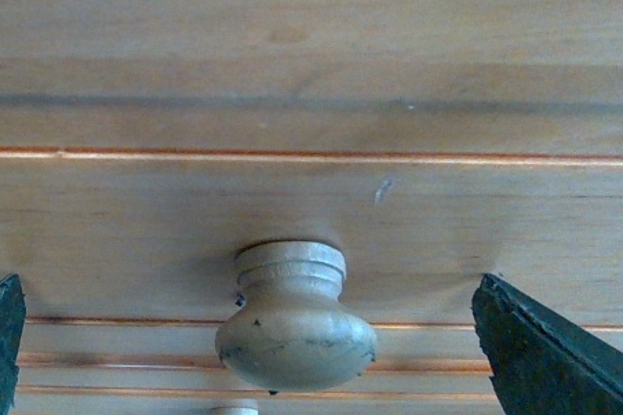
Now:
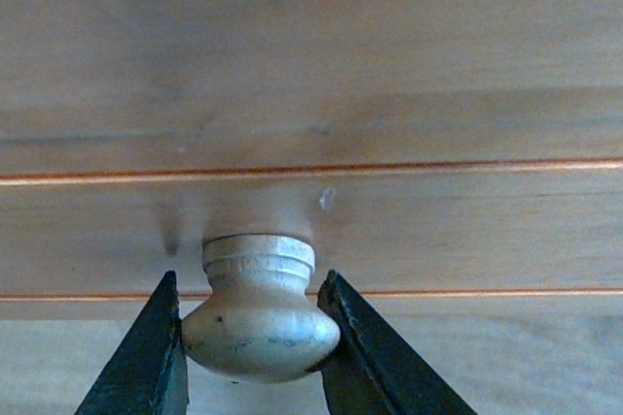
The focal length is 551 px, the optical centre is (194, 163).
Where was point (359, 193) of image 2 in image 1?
moved
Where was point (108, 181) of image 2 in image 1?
moved
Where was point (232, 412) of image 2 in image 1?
out of view
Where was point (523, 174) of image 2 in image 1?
moved
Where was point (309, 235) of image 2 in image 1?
moved
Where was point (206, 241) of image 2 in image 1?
moved
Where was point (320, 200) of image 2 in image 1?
moved
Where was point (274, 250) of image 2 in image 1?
moved
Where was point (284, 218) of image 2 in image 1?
moved
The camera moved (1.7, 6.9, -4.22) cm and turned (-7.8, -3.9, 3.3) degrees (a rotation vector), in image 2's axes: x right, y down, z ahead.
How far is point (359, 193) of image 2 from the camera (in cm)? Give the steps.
Match in image 1: it moved, so can't triangulate
Estimated depth ≈ 7.3 cm
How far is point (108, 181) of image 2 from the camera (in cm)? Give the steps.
Match in image 1: it moved, so can't triangulate
Estimated depth ≈ 6.9 cm
